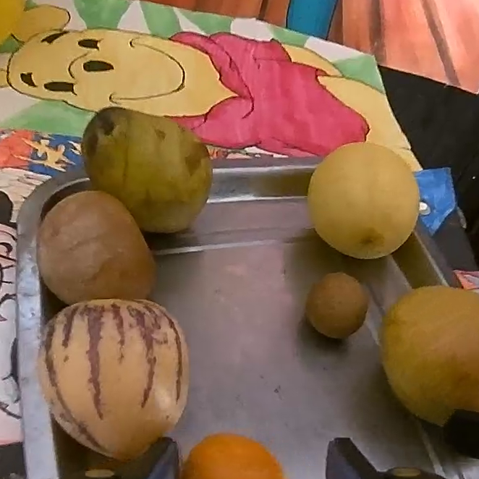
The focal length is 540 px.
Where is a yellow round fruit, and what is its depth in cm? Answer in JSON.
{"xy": [364, 198], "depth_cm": 23.4}
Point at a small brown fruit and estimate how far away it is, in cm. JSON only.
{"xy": [336, 304], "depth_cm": 22.2}
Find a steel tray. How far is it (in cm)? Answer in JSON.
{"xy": [263, 325], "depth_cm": 23.3}
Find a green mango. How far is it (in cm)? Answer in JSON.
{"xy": [147, 169], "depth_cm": 20.7}
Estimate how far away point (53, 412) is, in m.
0.160
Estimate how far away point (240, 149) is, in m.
0.318
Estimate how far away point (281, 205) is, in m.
0.285
